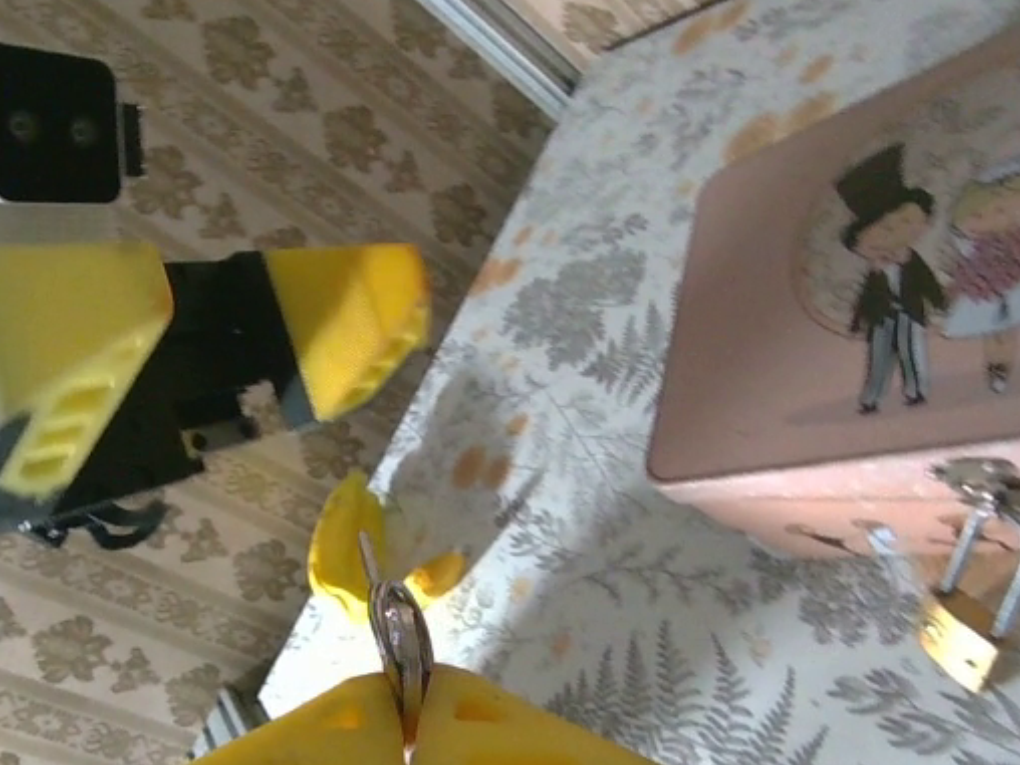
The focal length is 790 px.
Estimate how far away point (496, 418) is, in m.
0.619
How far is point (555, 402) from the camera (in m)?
0.566
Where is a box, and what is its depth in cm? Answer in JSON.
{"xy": [852, 338], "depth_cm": 28.6}
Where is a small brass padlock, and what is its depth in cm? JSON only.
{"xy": [962, 631], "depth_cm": 26.9}
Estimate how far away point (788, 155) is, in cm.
35.8
